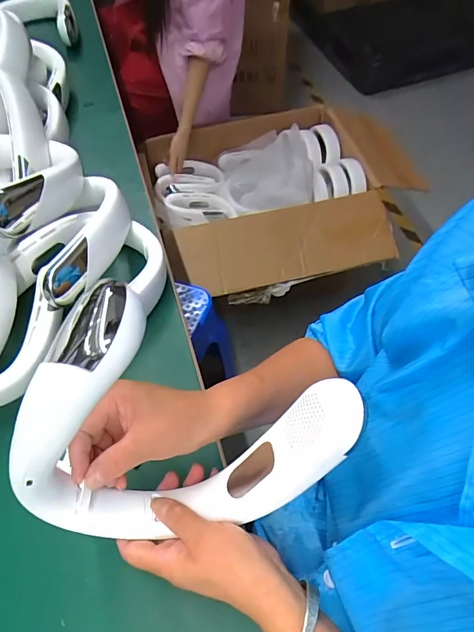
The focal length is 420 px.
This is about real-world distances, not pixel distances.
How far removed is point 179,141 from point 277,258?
63.3cm

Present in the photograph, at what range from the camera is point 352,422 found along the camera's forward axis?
258 millimetres

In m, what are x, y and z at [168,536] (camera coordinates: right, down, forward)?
(-0.056, 0.181, 0.318)

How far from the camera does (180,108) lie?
57.25 inches

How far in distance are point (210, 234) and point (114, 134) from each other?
374 mm

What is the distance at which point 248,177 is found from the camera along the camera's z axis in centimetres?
149.3

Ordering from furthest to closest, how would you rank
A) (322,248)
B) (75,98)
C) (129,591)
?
(322,248), (75,98), (129,591)

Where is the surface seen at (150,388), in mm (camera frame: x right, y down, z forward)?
(-68, 57, 318)

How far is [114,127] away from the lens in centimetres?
86.2

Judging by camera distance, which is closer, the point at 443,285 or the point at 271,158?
the point at 443,285

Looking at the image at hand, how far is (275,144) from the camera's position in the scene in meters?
1.586

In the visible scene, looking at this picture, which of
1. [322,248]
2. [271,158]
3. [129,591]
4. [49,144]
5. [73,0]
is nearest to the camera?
[129,591]

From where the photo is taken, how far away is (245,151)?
1.609 meters

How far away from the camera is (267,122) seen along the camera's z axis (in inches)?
62.31

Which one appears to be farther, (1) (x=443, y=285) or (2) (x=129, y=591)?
(2) (x=129, y=591)

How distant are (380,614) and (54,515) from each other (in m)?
0.237

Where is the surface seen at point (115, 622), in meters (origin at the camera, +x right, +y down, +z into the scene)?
(-0.106, 0.270, 0.327)

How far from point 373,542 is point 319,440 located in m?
0.075

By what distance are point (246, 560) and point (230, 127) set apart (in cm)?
149.7

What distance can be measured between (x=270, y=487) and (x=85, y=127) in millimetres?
779

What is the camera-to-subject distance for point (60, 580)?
13.82 inches

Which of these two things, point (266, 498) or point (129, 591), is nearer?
point (266, 498)

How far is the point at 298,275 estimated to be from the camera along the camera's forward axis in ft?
3.881
